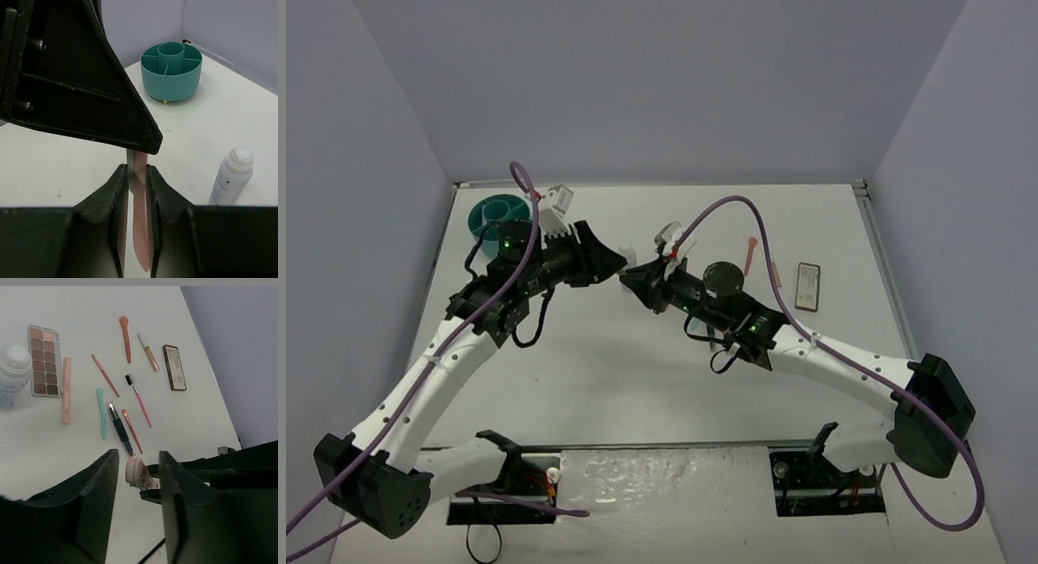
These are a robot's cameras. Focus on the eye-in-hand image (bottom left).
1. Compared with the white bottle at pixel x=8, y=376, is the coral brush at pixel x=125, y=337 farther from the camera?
yes
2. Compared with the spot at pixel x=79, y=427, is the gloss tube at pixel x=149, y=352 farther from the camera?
yes
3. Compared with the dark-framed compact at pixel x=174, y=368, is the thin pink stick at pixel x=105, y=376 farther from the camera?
no
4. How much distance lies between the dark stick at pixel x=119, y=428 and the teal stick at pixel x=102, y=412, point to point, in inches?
1.8 in
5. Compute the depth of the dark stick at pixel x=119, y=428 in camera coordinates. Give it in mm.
468 mm
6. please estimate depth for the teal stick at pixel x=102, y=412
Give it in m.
0.459 m
